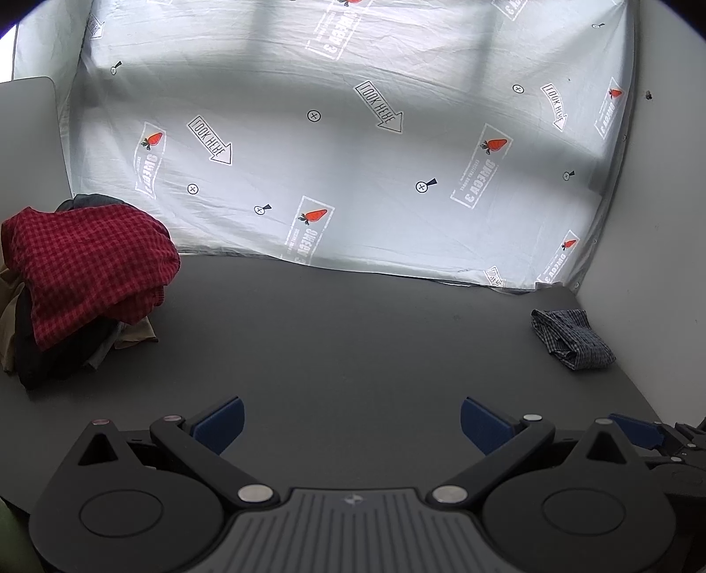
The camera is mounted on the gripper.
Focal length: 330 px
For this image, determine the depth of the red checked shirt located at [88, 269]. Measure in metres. 0.409 m
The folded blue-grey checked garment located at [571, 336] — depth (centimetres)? 73.0 cm
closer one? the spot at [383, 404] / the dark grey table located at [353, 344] the spot at [383, 404]
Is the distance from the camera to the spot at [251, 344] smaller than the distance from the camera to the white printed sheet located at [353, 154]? yes
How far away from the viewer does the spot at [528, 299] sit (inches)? 40.1 in
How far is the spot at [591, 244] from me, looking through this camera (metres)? 0.914 m
